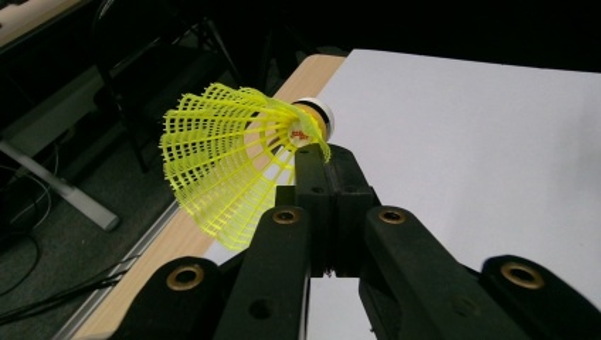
sensor-to-surface at x=119, y=305 distance: 38.1 cm
sensor-to-surface at x=574, y=207 distance: 32.1 cm
sensor-to-surface at x=434, y=172 distance: 38.1 cm
